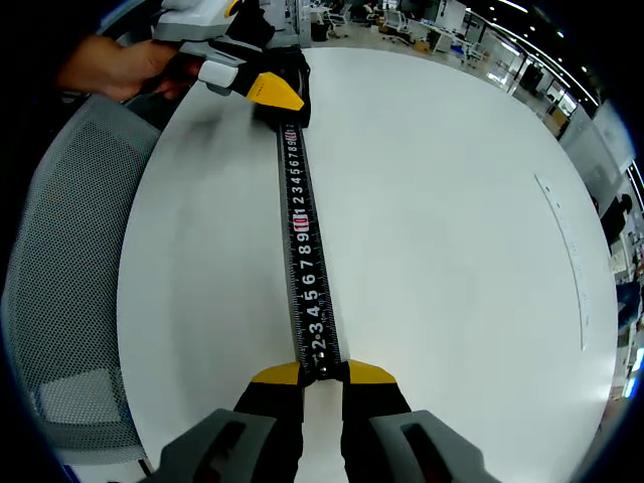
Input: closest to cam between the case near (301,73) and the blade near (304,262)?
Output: The blade is closer to the camera.
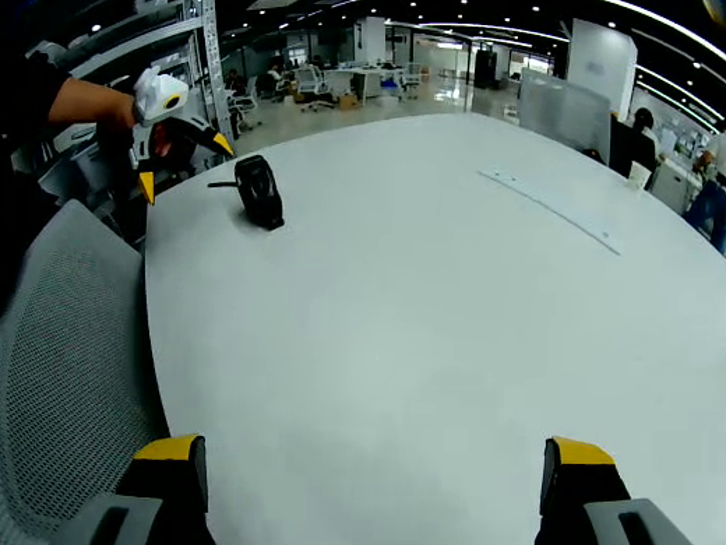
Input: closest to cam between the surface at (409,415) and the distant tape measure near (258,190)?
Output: The surface at (409,415) is closer to the camera.
